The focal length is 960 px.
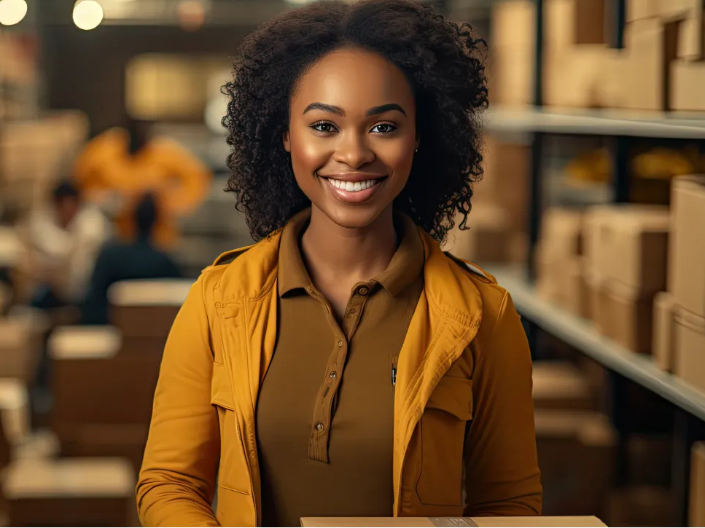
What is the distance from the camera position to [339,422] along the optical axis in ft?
4.60

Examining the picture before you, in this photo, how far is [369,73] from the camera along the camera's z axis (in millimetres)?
1399

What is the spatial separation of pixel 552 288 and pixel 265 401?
2.42 meters

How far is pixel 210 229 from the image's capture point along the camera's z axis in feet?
31.3

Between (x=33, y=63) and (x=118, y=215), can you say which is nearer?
(x=118, y=215)

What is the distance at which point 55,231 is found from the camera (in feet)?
19.6

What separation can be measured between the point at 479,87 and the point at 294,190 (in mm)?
353

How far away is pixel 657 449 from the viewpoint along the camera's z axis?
3522mm

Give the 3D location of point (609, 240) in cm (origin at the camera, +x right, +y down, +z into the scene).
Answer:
(80, -7, 298)

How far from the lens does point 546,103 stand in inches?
157

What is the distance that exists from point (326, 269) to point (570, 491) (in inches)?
85.4

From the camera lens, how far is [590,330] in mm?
3213

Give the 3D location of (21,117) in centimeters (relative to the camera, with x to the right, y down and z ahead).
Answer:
(-323, -143, 933)

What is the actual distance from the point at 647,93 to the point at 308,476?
184cm

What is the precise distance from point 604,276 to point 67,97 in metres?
8.93

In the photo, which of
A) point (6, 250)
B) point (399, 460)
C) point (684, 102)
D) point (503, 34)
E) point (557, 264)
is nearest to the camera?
point (399, 460)

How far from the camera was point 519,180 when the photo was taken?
4737mm

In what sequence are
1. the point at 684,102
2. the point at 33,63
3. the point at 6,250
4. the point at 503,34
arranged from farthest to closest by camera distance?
the point at 33,63 > the point at 6,250 > the point at 503,34 > the point at 684,102

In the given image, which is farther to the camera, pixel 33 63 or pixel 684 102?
pixel 33 63

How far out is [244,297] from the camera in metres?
1.46

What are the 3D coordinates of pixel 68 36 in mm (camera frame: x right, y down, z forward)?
(-3170, -2543, 10680)

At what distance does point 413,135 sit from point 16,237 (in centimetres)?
567

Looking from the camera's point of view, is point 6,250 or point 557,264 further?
point 6,250
